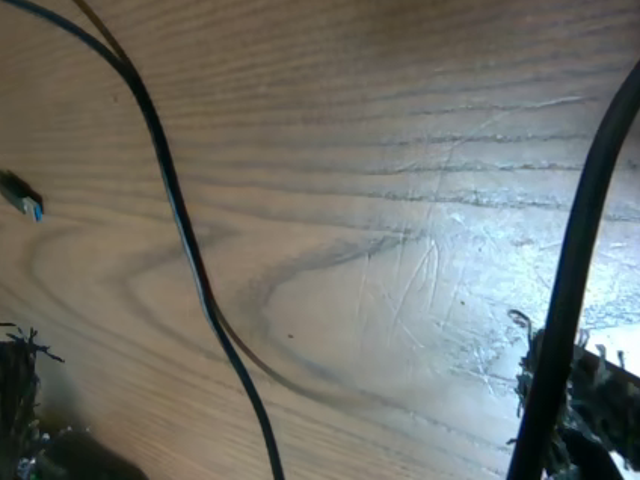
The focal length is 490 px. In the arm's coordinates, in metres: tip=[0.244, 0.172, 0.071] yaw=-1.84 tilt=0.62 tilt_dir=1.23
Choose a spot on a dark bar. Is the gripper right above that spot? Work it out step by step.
Dark bar: pixel (598, 195)
Going straight down, the gripper lands at: (421, 233)
Gap right in the picture ≈ 0.044 m
Gap up in the picture ≈ 0.025 m
Picture right, in the arm's axes = (cos(yaw), sin(yaw)) = (cos(-1.84), sin(-1.84)) = (-0.266, -0.964)
Picture up, in the arm's axes = (-sin(yaw), cos(yaw)) = (0.964, -0.266)
Move = gap right · picture right + gap up · picture up = 0.044 · (-0.266, -0.964) + 0.025 · (0.964, -0.266) = (0.012, -0.049) m
Goal = tip + move = (0.244, 0.172) + (0.012, -0.049) = (0.256, 0.123) m
Distance to move = √(0.012² + (-0.049)²) = 0.050 m
Lined up (within 0.02 m)? 0.050 ≥ 0.02, so no
